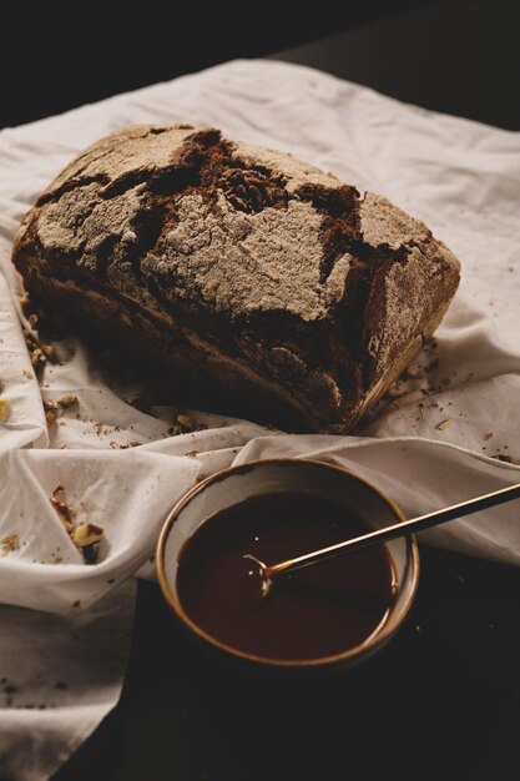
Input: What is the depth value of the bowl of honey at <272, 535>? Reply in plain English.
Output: By my estimate, the bowl of honey at <272, 535> is 52.2 centimeters from the camera.
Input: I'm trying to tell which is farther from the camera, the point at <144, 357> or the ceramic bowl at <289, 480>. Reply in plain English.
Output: Ranking the point at <144, 357> and the ceramic bowl at <289, 480> by depth, the farther comes out as the point at <144, 357>.
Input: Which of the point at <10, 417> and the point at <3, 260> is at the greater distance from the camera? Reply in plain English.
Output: In terms of distance to the camera, between the point at <10, 417> and the point at <3, 260> the larger belongs to the point at <3, 260>.
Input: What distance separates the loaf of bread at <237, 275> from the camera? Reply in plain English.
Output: The loaf of bread at <237, 275> is at a depth of 60.3 centimeters.
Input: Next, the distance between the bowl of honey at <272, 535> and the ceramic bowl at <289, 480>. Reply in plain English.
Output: Measured in 3D, the distance from the bowl of honey at <272, 535> to the ceramic bowl at <289, 480> is 3.1 centimeters.
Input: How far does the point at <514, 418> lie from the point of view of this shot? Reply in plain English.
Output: The estimated depth of the point at <514, 418> from the camera is 63.5 centimeters.
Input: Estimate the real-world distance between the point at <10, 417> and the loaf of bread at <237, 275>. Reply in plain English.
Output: The estimated distance from the loaf of bread at <237, 275> to the point at <10, 417> is 13.7 centimeters.
